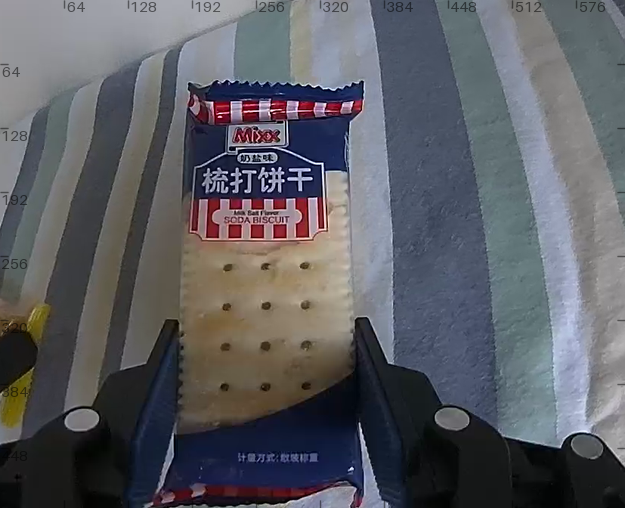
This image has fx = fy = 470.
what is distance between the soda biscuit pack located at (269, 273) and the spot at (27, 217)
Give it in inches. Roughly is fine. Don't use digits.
seven inches

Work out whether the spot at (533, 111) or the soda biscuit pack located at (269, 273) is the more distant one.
the spot at (533, 111)

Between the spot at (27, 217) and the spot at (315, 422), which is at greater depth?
the spot at (27, 217)

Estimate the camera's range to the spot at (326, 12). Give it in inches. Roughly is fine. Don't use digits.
eight inches

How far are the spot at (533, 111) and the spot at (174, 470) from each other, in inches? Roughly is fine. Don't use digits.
six inches

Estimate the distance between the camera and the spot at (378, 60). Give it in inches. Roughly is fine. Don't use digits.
seven inches

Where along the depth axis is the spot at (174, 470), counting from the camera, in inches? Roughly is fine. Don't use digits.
four inches

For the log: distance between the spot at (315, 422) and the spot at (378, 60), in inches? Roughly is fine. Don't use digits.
five inches

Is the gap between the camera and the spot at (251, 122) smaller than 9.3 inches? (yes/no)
yes

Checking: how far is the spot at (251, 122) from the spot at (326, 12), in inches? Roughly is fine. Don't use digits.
four inches

